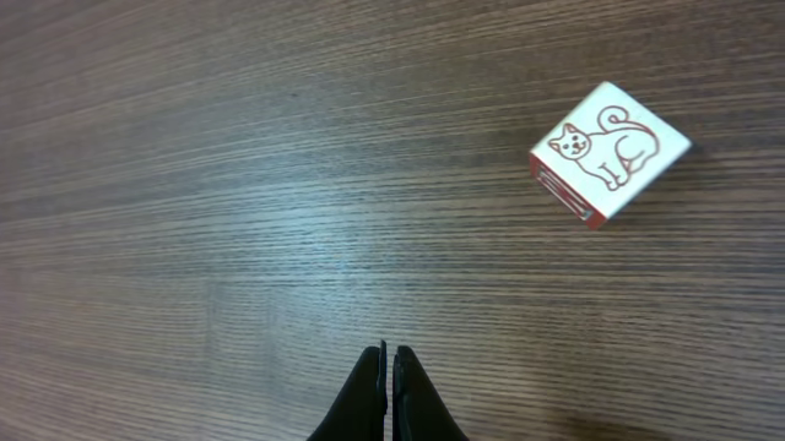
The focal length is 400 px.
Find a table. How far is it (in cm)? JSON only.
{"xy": [185, 147], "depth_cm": 21.9}
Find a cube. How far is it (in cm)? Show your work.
Position in the image: (610, 152)
Edges: (569, 114), (642, 190)
Apparent span = √((642 − 569)² + (190 − 114)²) = 105 px
True span ≈ 3.0 cm
Distance from the camera = focal length × true span / apparent span = 400 × 3.0 / 105 = 11.4 cm
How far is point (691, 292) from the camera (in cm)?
13.0
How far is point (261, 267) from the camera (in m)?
0.190
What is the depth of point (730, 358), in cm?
12.4
